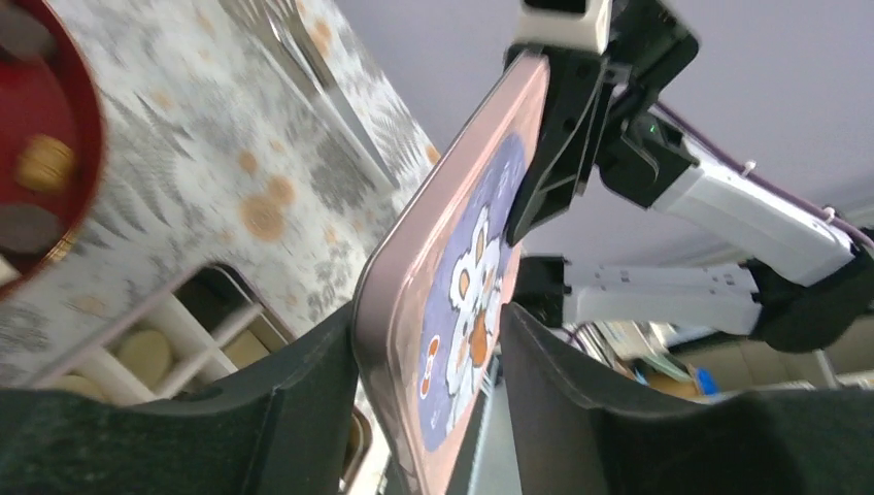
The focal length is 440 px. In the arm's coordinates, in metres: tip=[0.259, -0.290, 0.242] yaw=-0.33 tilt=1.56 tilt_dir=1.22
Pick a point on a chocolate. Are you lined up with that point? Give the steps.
Chocolate: at (31, 229)
Going straight down, the gripper lands at: (433, 308)
Gap right in the picture ≈ -0.101 m
Gap up in the picture ≈ 0.079 m
Picture right, in the arm's axes = (cos(yaw), sin(yaw)) = (cos(-0.33), sin(-0.33)) = (0.946, -0.324)
Picture up, in the arm's axes = (-sin(yaw), cos(yaw)) = (0.324, 0.946)
Move = gap right × picture right + gap up × picture up = -0.101 × (0.946, -0.324) + 0.079 × (0.324, 0.946) = (-0.070, 0.107) m
New position = tip + move = (0.259, -0.290) + (-0.070, 0.107) = (0.189, -0.183) m
Distance to move = √((-0.070)² + 0.107²) = 0.128 m
Lined up (within 0.02 m)? 0.128 ≥ 0.02, so no
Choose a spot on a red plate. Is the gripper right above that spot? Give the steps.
Red plate: at (49, 103)
Going straight down, the gripper lands at: (433, 308)
Gap right in the picture ≈ -0.134 m
Gap up in the picture ≈ 0.172 m
Picture right, in the arm's axes = (cos(yaw), sin(yaw)) = (cos(-0.33), sin(-0.33)) = (0.946, -0.324)
Picture up, in the arm's axes = (-sin(yaw), cos(yaw)) = (0.324, 0.946)
Move = gap right × picture right + gap up × picture up = -0.134 × (0.946, -0.324) + 0.172 × (0.324, 0.946) = (-0.071, 0.206) m
New position = tip + move = (0.259, -0.290) + (-0.071, 0.206) = (0.188, -0.084) m
Distance to move = √((-0.071)² + 0.206²) = 0.218 m
Lined up (within 0.02 m)? 0.218 ≥ 0.02, so no
